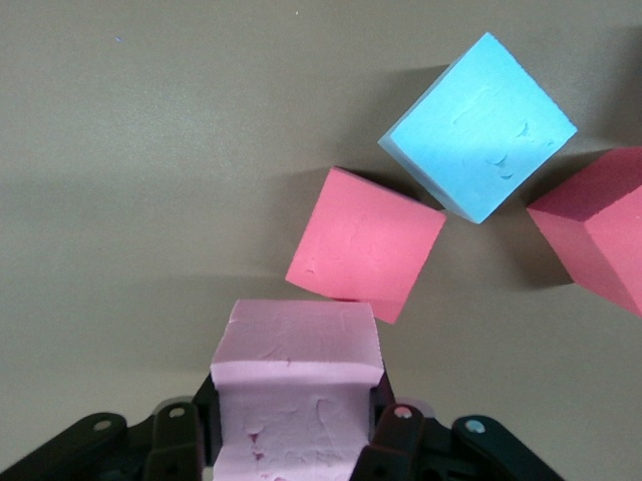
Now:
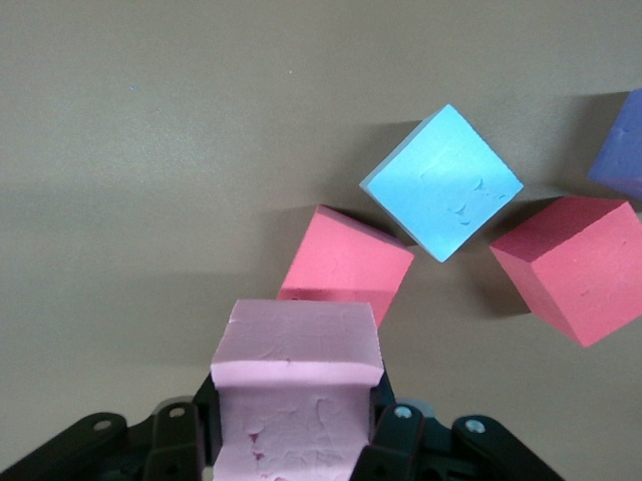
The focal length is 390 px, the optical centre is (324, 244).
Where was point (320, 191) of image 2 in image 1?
[334, 151]
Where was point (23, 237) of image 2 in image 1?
[10, 213]
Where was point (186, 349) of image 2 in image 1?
[191, 330]
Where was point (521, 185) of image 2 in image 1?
[573, 130]
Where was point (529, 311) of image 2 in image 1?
[571, 281]
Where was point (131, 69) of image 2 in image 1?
[116, 17]
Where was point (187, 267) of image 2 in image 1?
[188, 240]
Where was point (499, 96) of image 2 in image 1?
[539, 32]
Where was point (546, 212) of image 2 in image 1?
[594, 167]
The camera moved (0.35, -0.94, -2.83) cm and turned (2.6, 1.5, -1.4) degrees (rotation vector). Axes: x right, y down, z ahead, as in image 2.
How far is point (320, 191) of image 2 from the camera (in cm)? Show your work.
Same point in image 1: (334, 151)
Lens distortion: small
With the camera's turn undone = (334, 151) rotated by (-2.6, -1.5, 1.4) degrees = (326, 170)
Parallax in y = 170 − 191 = -21 px
Pixels from centre = 170 − 244 = -74 px
Depth = (focal length × move down − pixels from centre × move ahead) / parallax = (390 × (-0.94) − (-74) × (-2.83)) / (-21) = (-366.6 − 209.42) / (-21) = -576.02 / (-21) = 27.4 cm
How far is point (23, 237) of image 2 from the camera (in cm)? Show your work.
Same point in image 1: (10, 213)
Lens distortion: small
With the camera's turn undone = (10, 213) rotated by (-2.6, -1.5, 1.4) degrees = (-6, 222)
Parallax in x = -6 − 23 = -29 px
Pixels from centre = -6 − 324 = -330 px
Depth = (focal length × move right − pixels from centre × move ahead) / parallax = (390 × 0.35 − (-330) × (-2.83)) / (-29) = (136.5 − 933.9) / (-29) = -797.4 / (-29) = 27.5 cm
